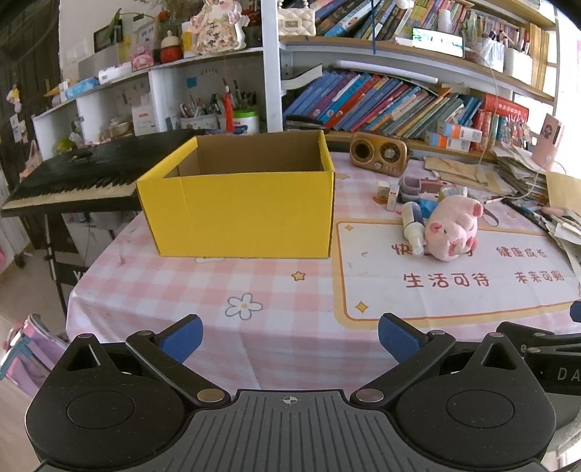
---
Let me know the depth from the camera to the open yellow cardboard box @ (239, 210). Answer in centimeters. 30.8 cm
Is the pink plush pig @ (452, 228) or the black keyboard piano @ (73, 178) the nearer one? the pink plush pig
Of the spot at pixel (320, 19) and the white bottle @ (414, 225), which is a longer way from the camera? the spot at pixel (320, 19)
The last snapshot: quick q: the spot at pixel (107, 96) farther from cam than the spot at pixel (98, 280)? yes
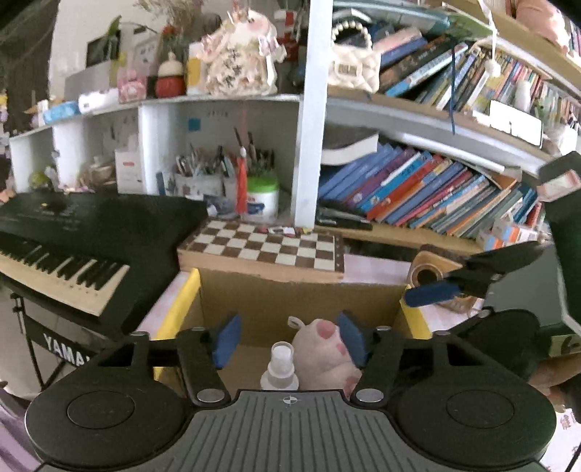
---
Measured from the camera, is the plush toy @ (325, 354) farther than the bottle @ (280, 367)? yes
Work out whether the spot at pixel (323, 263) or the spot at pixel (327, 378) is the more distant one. the spot at pixel (323, 263)
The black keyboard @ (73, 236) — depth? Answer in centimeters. 45.7 cm
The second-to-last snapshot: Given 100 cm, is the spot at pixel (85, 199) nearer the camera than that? yes
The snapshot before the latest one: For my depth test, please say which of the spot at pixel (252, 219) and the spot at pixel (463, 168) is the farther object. the spot at pixel (463, 168)
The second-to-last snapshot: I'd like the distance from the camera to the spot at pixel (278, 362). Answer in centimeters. 27.7 cm
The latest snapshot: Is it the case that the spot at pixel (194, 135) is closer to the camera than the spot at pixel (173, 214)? no
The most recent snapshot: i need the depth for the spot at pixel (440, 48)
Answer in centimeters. 37.9 cm
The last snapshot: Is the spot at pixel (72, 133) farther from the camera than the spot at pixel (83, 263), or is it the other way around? the spot at pixel (72, 133)
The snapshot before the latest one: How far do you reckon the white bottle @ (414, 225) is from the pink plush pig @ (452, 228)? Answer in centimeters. 5.9 cm
